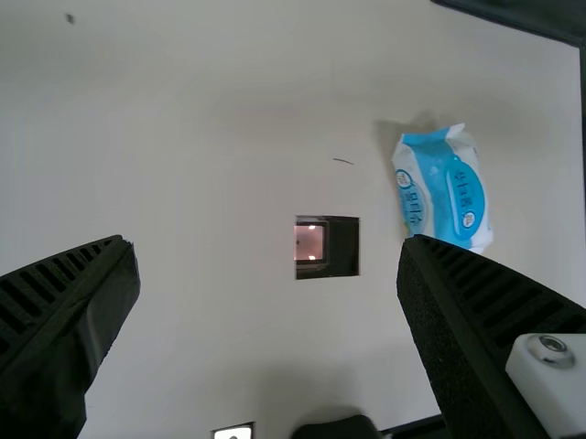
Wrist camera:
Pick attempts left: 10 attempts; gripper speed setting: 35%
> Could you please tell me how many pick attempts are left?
There are 10 attempts left.
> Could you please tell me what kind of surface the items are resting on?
A plain white, flat surface
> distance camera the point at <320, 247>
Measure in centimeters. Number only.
35.0
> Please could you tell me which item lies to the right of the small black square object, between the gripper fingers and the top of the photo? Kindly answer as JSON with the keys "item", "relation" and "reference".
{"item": "blue and white soft pack", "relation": "to the right of", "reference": "small black square object"}
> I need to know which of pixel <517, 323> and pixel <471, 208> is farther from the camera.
pixel <471, 208>
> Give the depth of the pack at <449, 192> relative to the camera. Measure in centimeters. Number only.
33.9
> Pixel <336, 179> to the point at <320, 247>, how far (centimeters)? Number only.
7.0
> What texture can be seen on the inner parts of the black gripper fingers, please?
Parallel ridges
